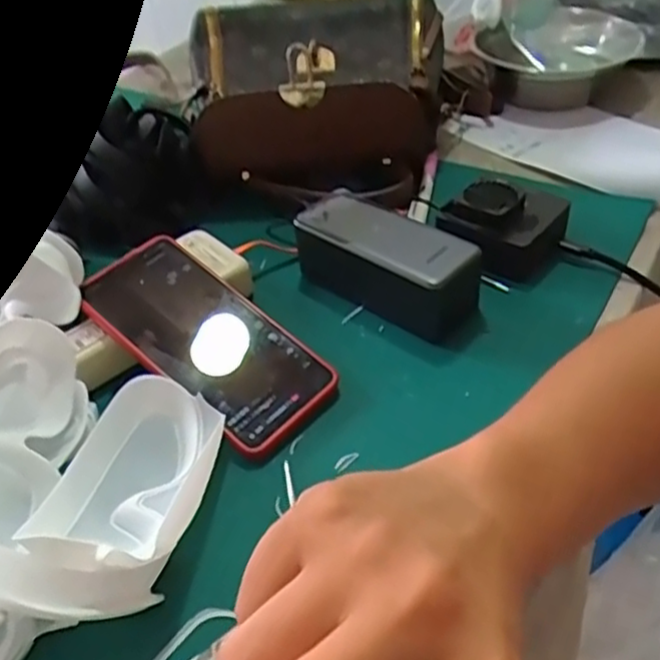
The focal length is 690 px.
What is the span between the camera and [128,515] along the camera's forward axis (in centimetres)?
36.0

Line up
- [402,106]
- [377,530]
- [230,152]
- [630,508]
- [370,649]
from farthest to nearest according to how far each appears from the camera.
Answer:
[230,152]
[402,106]
[630,508]
[377,530]
[370,649]

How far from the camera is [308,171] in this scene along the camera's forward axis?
0.576m

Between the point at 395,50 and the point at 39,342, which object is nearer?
the point at 39,342

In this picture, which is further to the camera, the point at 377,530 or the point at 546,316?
the point at 546,316

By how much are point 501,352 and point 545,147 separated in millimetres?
262

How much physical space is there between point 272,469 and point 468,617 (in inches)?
9.50

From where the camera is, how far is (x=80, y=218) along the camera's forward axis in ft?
1.797

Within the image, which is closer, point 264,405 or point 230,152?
point 264,405

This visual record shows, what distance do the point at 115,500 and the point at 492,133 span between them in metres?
0.474

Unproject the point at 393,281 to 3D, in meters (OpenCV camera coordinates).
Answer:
(0.041, -0.031, 0.451)

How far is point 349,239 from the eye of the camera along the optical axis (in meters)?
0.465

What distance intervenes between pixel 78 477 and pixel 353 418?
6.23 inches

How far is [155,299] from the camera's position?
1.475 ft

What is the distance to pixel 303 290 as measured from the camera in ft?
1.651

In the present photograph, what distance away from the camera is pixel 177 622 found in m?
0.330

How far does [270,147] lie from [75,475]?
0.309 m

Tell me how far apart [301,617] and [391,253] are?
12.25 inches

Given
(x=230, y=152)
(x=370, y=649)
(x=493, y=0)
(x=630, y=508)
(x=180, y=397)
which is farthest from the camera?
(x=493, y=0)

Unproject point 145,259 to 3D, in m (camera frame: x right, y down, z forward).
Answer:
(-0.123, -0.047, 0.466)

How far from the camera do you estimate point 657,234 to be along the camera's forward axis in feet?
1.686

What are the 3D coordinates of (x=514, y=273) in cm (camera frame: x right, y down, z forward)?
(12.9, -3.9, 48.4)

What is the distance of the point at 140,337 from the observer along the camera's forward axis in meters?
0.428
